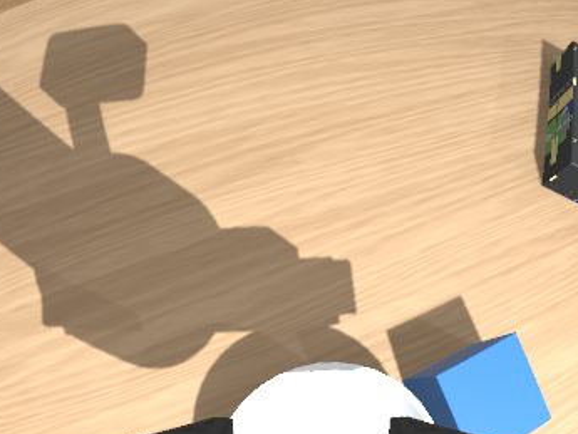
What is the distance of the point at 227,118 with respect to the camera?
26.3 centimetres

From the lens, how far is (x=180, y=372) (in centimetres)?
21.1

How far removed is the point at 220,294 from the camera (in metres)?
0.226

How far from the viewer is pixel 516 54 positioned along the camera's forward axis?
31.0 cm

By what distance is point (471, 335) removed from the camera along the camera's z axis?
0.755ft

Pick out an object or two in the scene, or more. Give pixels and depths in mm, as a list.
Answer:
- bowl [319,431]: 203 mm
- block [483,391]: 177 mm

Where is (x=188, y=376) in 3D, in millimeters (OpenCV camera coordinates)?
(-48, 74, 210)

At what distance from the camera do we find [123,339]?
8.41 inches

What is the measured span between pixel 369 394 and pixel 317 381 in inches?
0.96

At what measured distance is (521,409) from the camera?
17.5 centimetres

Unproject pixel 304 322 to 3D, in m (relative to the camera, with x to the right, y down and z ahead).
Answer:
(0.007, 0.051, 0.225)

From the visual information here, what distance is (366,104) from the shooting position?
27.6cm
